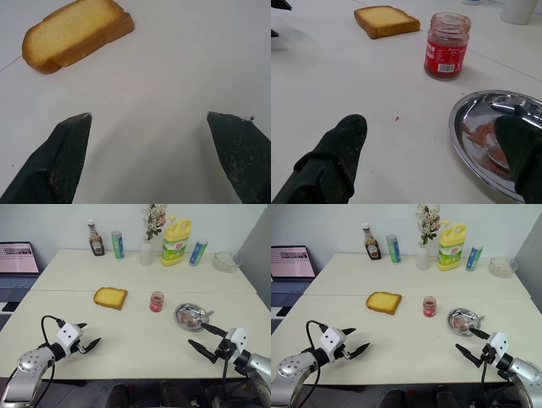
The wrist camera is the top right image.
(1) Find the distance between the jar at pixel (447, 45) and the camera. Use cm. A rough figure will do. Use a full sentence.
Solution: The estimated depth of the jar at pixel (447, 45) from the camera is 26 cm.
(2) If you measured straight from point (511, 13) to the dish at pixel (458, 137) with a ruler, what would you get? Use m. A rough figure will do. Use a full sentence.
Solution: Point (511, 13) and the dish at pixel (458, 137) sit about 0.48 m from each other.
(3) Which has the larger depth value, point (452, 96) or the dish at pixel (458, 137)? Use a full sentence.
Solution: In this photo, of point (452, 96) and the dish at pixel (458, 137), the more distant one is point (452, 96).
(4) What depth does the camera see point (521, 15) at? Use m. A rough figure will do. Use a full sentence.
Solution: In camera coordinates, point (521, 15) has a depth of 0.50 m.
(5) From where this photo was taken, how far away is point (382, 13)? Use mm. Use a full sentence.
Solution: In camera coordinates, point (382, 13) has a depth of 447 mm.
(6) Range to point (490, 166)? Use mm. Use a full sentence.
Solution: Looking through the camera, point (490, 166) is about 175 mm away.
